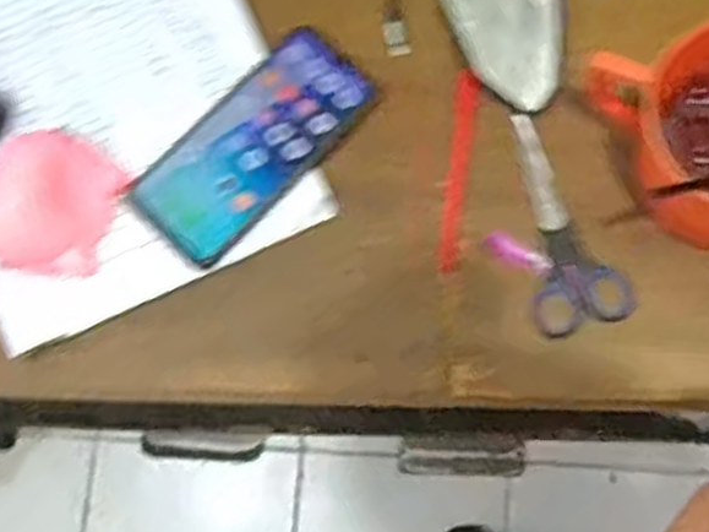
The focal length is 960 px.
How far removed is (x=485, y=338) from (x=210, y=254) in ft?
0.614

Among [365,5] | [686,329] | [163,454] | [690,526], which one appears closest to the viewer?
[690,526]

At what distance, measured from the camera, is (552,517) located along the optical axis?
131.4 cm

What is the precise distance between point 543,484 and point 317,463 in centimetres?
31.6

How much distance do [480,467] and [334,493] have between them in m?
0.206

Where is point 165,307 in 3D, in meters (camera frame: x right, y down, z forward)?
(-0.120, 0.027, 0.649)

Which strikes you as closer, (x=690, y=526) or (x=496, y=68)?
(x=690, y=526)

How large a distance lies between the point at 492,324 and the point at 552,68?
0.177 metres

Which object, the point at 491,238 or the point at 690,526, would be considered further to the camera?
the point at 491,238

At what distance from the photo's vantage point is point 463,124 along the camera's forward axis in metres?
0.640

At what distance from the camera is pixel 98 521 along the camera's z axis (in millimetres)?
1417

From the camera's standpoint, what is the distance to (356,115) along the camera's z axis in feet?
2.162

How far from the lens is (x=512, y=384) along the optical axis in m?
0.607

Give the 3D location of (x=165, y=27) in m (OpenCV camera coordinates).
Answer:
(-0.128, -0.164, 0.691)

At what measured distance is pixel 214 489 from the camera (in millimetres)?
1391

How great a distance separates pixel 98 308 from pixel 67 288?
2.4 cm

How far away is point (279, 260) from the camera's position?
0.649 metres

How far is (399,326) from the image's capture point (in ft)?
2.123

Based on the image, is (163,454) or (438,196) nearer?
(438,196)

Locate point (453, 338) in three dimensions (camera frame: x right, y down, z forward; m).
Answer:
(0.064, 0.047, 0.615)

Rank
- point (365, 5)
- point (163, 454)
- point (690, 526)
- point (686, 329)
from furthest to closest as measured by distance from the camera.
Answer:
point (163, 454) > point (365, 5) > point (686, 329) > point (690, 526)

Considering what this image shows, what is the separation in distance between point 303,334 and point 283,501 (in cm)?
78.1

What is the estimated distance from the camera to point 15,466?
4.758 ft
